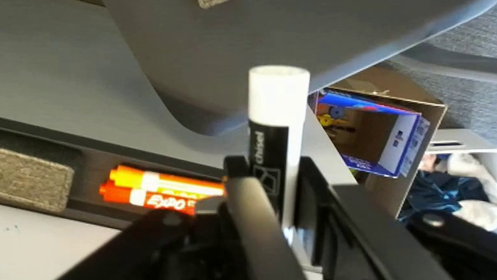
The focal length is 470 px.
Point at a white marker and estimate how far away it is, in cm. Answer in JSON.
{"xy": [278, 83], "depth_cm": 13.9}
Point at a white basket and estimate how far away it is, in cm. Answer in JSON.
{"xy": [452, 141], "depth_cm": 133.4}
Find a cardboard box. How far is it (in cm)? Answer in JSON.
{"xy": [375, 130], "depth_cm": 124.4}
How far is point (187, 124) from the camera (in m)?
0.587
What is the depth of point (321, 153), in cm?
74.0
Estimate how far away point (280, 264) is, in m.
0.094
